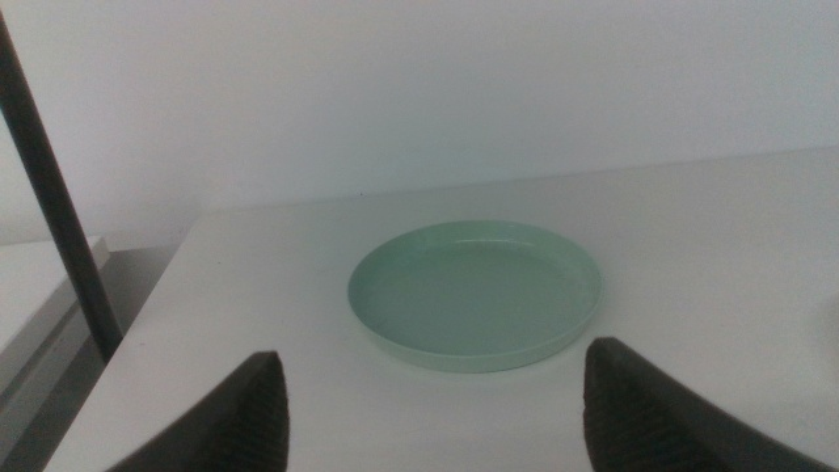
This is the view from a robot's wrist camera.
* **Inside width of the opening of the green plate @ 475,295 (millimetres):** 191
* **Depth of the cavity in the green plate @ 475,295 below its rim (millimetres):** 16
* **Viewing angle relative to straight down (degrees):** 64
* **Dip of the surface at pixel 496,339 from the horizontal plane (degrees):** 0
